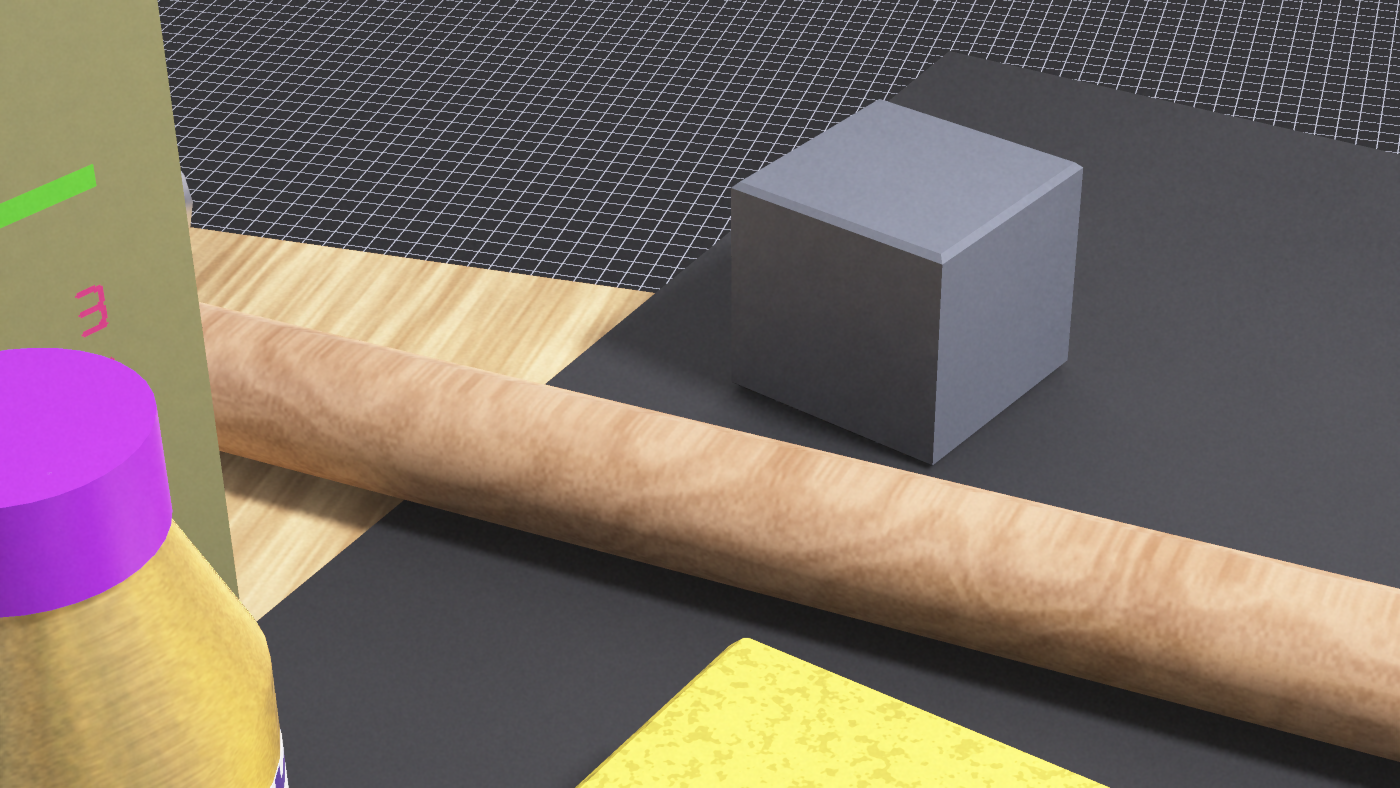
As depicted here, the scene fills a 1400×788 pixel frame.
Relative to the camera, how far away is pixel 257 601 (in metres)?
0.413

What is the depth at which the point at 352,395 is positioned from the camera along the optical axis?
420 millimetres

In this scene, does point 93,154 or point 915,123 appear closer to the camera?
point 93,154

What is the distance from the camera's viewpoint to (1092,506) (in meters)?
0.429

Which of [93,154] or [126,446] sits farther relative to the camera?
[93,154]

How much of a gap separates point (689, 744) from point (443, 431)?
0.329 feet

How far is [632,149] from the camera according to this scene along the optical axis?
249.9 centimetres

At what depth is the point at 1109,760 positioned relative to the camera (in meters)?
0.373

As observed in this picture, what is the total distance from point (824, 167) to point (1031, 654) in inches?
4.20

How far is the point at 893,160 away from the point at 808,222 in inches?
0.97

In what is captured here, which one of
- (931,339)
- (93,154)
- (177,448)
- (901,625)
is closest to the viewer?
(93,154)

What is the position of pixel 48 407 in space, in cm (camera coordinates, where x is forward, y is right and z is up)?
(25.3, -6.7, -0.1)

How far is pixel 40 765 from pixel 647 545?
0.543 ft

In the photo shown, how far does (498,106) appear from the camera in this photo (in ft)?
8.484

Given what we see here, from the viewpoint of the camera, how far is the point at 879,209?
0.431 metres

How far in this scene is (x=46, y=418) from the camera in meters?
0.251

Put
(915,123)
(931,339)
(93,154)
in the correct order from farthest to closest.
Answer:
1. (915,123)
2. (931,339)
3. (93,154)

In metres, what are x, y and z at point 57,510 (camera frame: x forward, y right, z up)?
(0.240, -0.062, -0.011)

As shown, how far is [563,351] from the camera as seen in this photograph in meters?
0.479

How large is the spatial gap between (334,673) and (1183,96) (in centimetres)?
229.6

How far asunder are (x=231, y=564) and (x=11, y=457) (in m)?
0.106

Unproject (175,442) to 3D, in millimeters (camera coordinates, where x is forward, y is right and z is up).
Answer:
(332, -71, -7)
